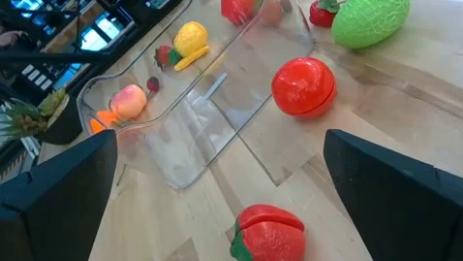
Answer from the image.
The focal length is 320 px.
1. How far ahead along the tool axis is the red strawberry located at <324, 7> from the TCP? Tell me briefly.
Something like 24.4 centimeters.
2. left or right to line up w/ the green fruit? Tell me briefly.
Hmm, right.
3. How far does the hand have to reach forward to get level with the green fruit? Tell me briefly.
Around 17.2 centimeters forward.
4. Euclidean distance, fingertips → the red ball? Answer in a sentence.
It measures 17.2 centimeters.
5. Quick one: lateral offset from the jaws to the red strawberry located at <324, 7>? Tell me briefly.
Best guess: 11.9 centimeters to the right.
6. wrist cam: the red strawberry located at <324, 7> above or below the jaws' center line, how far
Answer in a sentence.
Moving 1.9 centimeters up aligns it.
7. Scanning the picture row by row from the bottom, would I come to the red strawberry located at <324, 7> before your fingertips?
No.
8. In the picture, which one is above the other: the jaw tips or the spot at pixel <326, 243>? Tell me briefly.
In the picture, the jaw tips are above the spot at pixel <326, 243>.
